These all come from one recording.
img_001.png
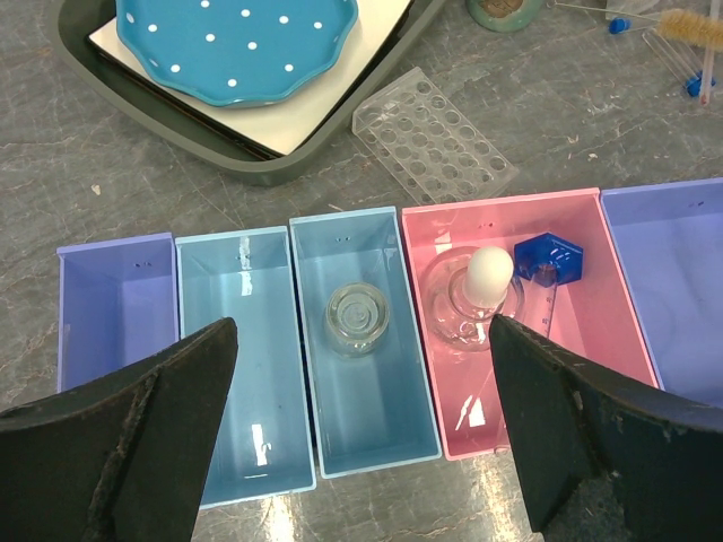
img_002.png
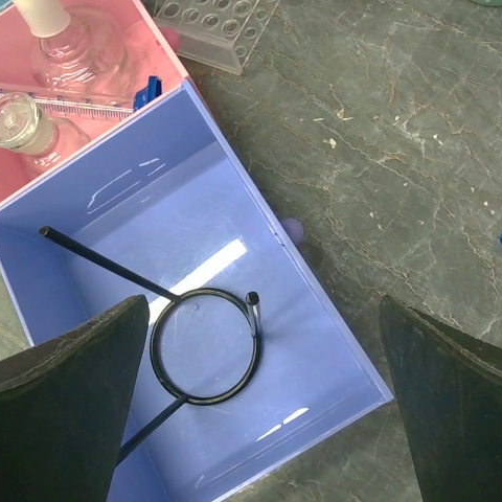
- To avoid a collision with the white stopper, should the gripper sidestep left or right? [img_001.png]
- Left
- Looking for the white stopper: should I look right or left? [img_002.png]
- Left
